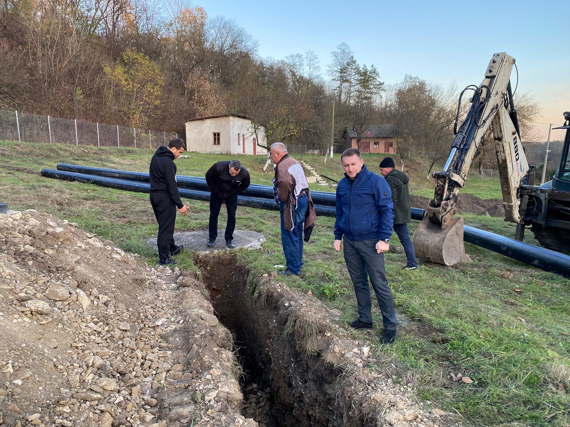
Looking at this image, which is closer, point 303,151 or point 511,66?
point 511,66

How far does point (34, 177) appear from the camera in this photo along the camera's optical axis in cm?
1113

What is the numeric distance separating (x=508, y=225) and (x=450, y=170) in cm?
570

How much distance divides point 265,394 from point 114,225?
15.5 ft

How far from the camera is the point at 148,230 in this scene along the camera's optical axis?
23.3ft

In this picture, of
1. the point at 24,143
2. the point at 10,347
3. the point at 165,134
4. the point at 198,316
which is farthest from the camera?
the point at 165,134

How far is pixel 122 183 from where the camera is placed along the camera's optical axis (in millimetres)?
10680

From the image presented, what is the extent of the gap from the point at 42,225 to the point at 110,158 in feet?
52.5

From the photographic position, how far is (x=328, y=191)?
71.1 feet

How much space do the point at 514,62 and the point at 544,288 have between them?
175 inches

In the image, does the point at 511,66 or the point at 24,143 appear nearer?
the point at 511,66

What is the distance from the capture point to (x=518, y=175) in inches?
293

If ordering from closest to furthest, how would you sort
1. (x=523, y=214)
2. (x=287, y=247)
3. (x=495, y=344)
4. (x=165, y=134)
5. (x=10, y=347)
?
(x=10, y=347), (x=495, y=344), (x=287, y=247), (x=523, y=214), (x=165, y=134)

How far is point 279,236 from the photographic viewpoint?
736cm

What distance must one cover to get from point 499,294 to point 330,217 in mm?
5388

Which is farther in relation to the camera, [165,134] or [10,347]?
[165,134]

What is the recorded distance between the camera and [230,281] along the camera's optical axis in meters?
5.89

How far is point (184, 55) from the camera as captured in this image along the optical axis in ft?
137

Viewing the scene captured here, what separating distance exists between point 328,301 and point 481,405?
2.10 meters

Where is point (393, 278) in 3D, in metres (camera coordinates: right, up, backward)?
(1.64, -0.99, -5.24)

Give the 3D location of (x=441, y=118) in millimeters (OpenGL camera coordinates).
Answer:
(16571, 10071, -36719)

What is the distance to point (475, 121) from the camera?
6477mm

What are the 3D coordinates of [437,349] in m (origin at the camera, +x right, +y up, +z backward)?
(1.49, -1.33, -3.39)
